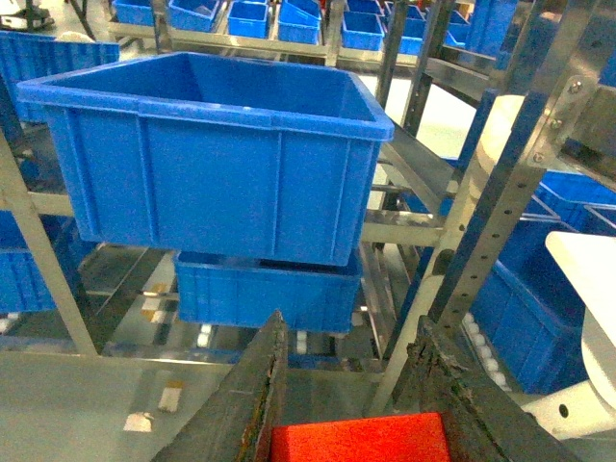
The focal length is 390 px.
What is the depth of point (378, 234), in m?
0.60
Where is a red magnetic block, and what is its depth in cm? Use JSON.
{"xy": [392, 438], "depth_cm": 7.3}
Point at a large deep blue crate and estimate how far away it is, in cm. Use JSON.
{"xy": [232, 166], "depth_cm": 38.4}
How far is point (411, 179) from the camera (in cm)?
79.8
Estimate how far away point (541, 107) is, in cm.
52.0
